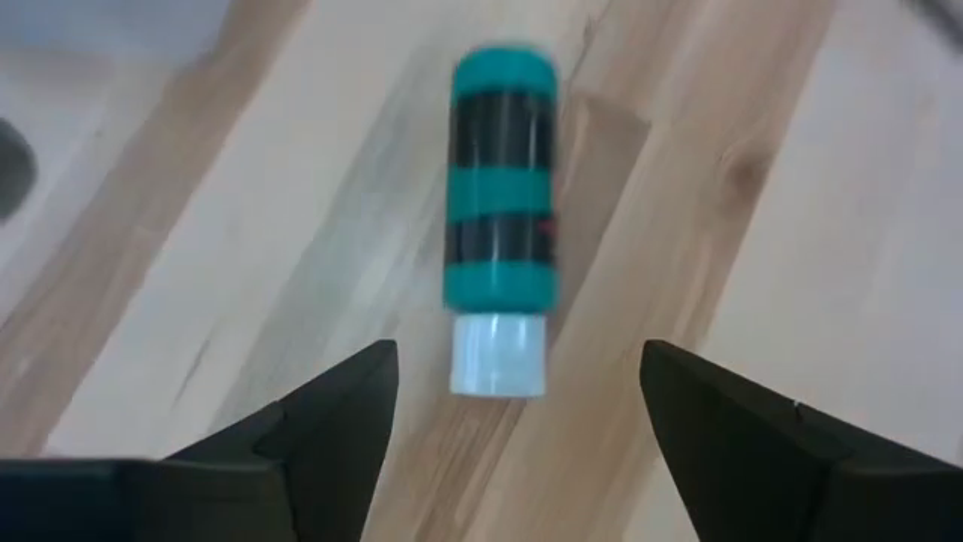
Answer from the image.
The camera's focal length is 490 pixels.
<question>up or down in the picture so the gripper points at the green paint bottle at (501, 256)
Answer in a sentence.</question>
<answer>To point straight at the green paint bottle at (501, 256), the robot's hand shifts in its camera picture up.</answer>
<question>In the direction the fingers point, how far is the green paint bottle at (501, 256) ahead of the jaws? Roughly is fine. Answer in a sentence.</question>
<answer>The along-axis distance from the fingertips to the green paint bottle at (501, 256) works out to 3 centimeters.</answer>
